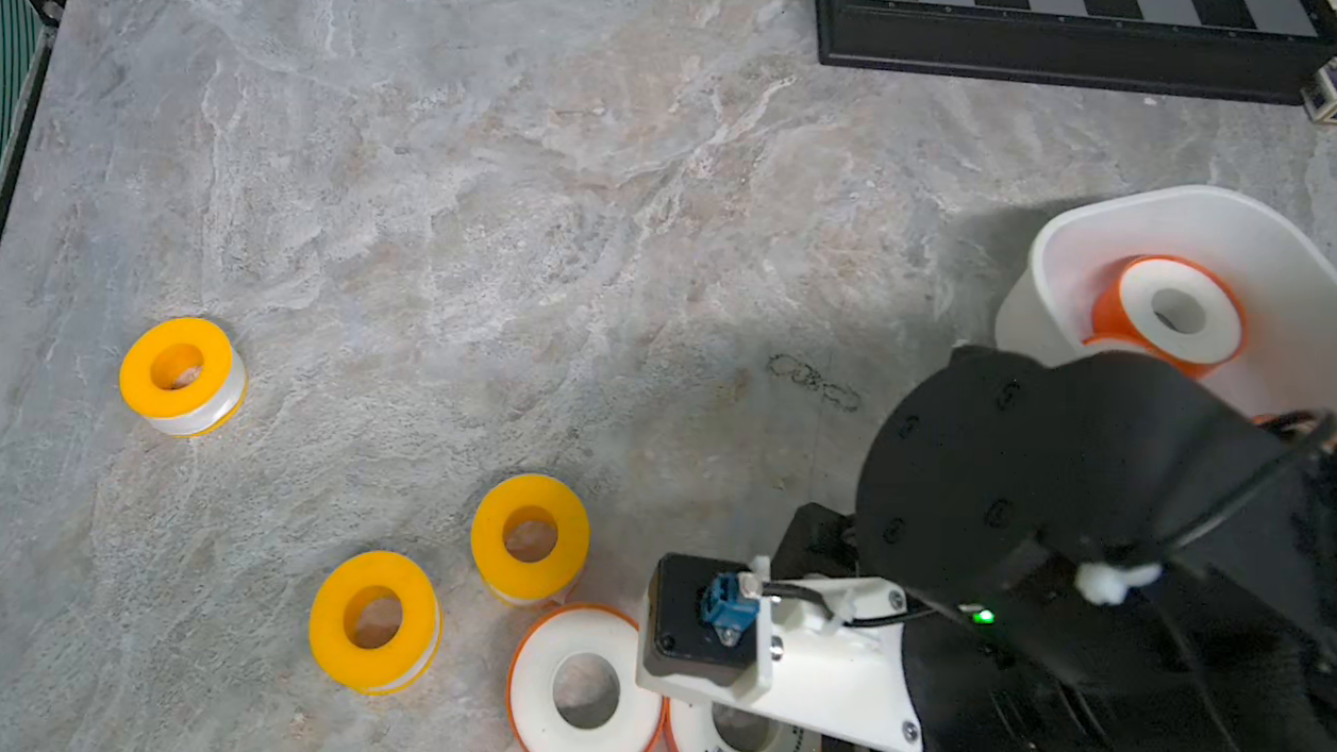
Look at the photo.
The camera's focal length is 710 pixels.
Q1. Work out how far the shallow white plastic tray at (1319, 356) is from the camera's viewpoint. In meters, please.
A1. It's roughly 0.400 m from the lens.

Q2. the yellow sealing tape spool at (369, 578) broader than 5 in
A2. No.

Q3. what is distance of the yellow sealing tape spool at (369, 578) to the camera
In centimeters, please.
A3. 34.6 cm.

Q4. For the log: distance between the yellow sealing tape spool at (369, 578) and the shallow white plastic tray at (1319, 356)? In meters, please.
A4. About 0.530 m apart.

